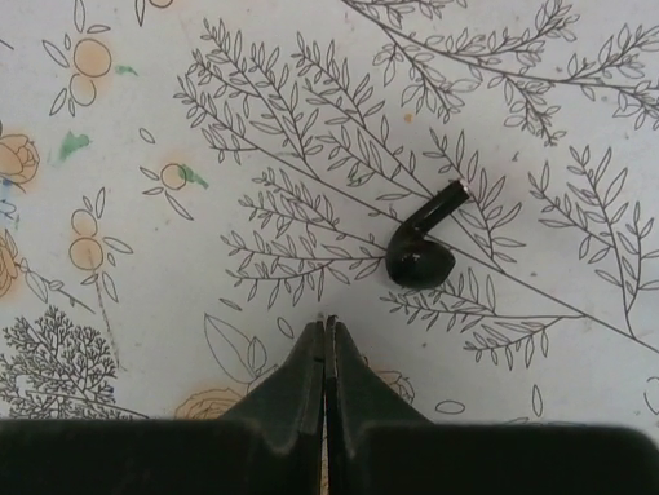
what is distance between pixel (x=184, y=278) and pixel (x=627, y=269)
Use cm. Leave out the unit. 12.8
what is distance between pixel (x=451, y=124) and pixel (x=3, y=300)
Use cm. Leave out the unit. 16.2
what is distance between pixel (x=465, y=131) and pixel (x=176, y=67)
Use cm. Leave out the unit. 8.5
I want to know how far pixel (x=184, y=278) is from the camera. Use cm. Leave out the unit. 16.1
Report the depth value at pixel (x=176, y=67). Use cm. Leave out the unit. 15.0
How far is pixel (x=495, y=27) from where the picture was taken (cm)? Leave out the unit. 13.0
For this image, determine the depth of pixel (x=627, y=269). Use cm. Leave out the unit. 13.2
